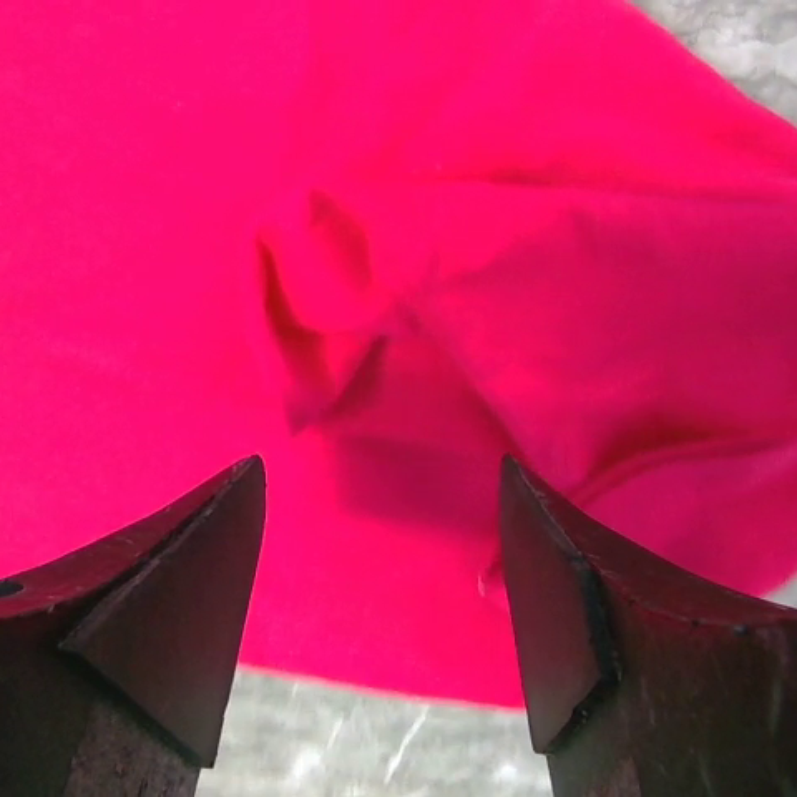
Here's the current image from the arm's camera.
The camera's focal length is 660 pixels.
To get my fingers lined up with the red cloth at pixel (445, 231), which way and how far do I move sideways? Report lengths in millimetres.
14 millimeters right.
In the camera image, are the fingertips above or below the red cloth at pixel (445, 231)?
Below.
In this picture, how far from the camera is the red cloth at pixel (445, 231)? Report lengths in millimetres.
About 138 millimeters.
